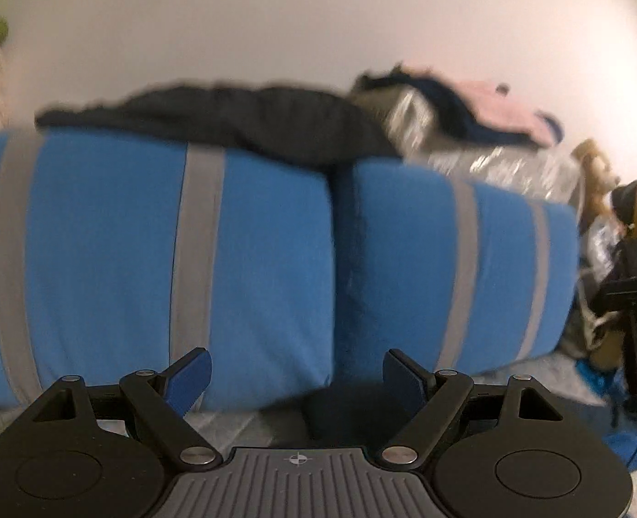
Question: what is distance of the point at (139, 393) to the camera
(1) 1.4in
(2) 3.0in
Answer: 2

Question: Would you say the point at (89, 421) sits under 4in away from the camera?
(1) Yes
(2) No
Answer: 1

Question: Camera distance of the point at (514, 269)?
(1) 30.4in
(2) 19.9in
Answer: 2

Question: Camera distance of the point at (73, 385)?
(1) 2.9in
(2) 1.2in
(3) 1.9in
Answer: 1

Question: Next, the distance between the point at (139, 393) and the point at (89, 421).
Answer: 0.8in

Question: Looking at this photo, what's the depth of the point at (394, 337)?
(1) 78.0in
(2) 36.6in
(3) 8.0in
(4) 17.1in
Answer: 4

